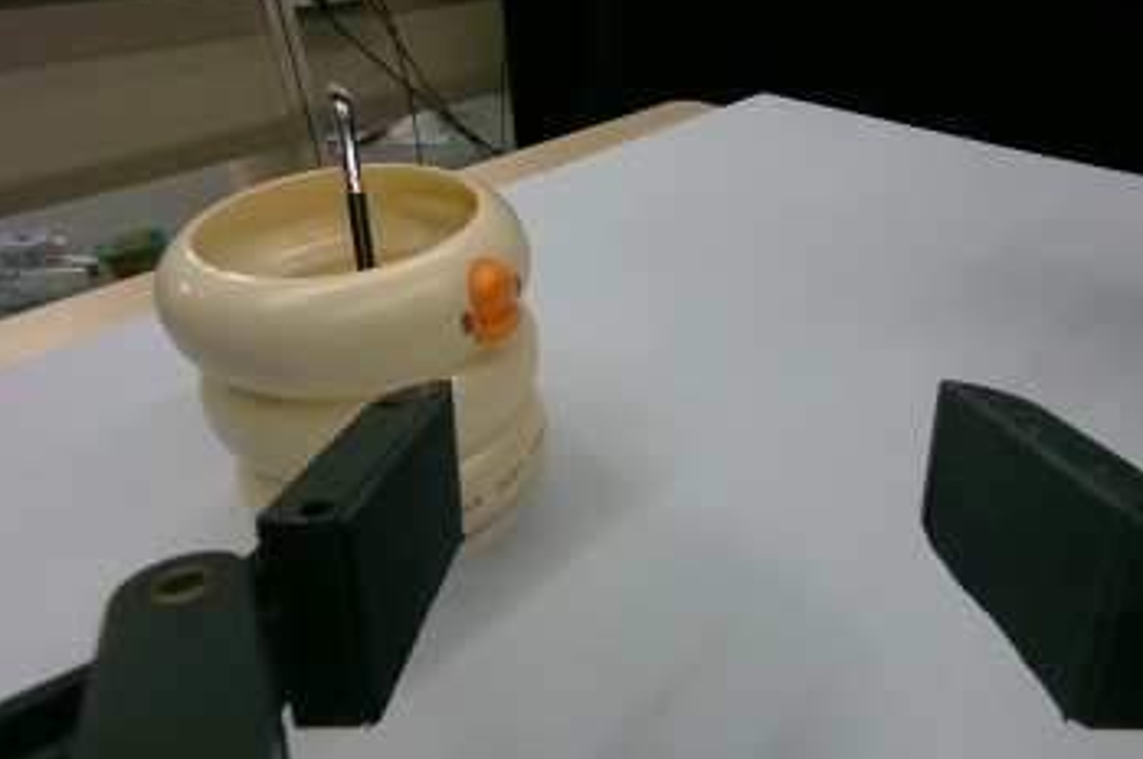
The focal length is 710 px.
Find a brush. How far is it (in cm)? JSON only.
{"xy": [352, 175], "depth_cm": 22.5}
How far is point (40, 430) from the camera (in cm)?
27.8
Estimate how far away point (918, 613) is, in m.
0.212
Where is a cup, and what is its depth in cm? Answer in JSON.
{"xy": [358, 338], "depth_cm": 17.3}
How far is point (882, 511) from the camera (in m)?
0.245
